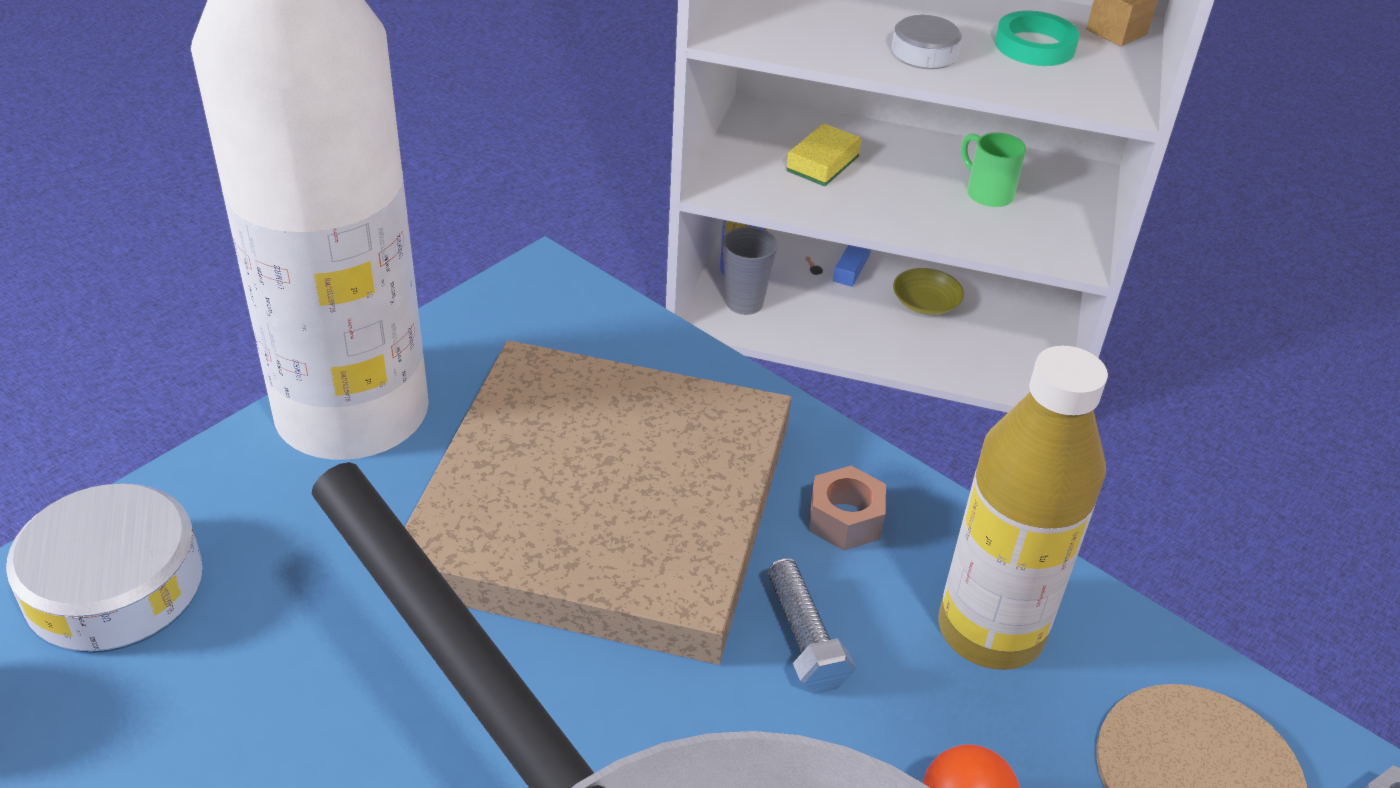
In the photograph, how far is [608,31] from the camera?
2.75m

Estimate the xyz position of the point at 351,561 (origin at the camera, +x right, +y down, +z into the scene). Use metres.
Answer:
(-0.180, 0.087, 0.707)

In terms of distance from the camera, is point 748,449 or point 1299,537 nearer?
point 748,449

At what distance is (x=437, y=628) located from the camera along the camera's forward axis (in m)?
0.52

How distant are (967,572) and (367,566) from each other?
11.07 inches

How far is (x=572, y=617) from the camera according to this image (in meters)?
0.67

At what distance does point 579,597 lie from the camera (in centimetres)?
66.5

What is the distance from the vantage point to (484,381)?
814mm

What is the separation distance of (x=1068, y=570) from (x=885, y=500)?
0.393 ft

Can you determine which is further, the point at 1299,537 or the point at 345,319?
the point at 1299,537

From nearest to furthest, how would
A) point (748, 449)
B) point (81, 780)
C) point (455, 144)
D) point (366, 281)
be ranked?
1. point (81, 780)
2. point (366, 281)
3. point (748, 449)
4. point (455, 144)

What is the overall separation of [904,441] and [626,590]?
4.196 feet

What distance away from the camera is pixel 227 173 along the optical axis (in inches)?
25.52

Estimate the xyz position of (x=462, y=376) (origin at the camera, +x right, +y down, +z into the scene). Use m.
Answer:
(-0.142, -0.010, 0.816)

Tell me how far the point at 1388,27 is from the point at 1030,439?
2.81 metres

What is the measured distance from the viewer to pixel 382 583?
0.53 metres

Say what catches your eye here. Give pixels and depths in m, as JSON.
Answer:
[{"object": "nut", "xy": [845, 522], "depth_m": 0.716}, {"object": "box", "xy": [604, 498], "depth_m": 0.714}]

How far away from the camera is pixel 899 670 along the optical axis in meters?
0.67
